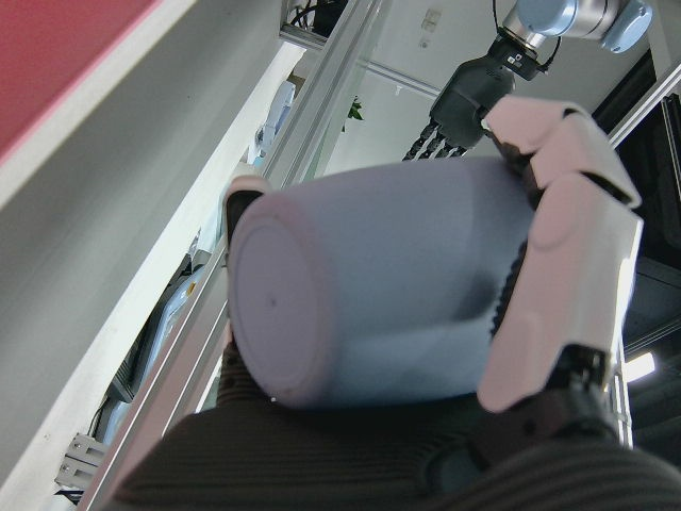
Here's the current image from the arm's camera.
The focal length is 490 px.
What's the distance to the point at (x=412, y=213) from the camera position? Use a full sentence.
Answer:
Looking through the camera, the point at (x=412, y=213) is about 0.097 m away.
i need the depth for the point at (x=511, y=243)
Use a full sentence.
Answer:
The estimated depth of the point at (x=511, y=243) from the camera is 0.103 m.
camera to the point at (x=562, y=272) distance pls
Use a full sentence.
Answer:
The distance from the camera to the point at (x=562, y=272) comes out to 0.078 m.
